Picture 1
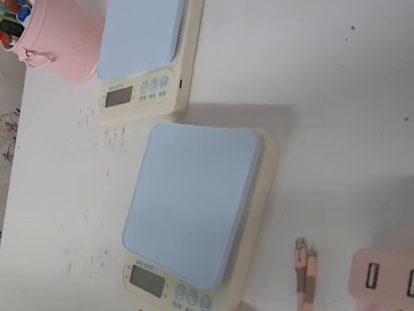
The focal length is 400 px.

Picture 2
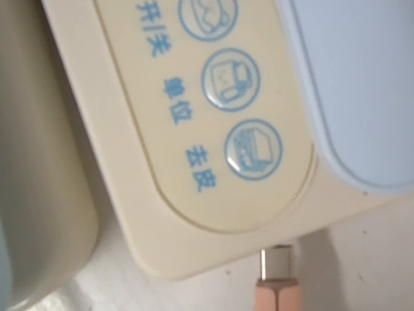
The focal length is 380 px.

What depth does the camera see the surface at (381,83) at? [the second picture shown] 0.066 m
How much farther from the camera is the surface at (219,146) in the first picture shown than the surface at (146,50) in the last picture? 0.280 m
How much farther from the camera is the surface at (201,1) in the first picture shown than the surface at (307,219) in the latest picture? 0.382 m
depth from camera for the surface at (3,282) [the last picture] 0.077 m
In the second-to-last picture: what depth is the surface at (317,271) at 0.322 m
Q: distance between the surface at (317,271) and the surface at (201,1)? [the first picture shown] 0.282 m
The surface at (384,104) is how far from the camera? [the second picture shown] 0.066 m
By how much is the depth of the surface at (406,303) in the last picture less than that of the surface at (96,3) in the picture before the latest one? 0.501 m
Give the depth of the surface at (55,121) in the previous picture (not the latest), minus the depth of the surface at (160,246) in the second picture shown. 0.519 m
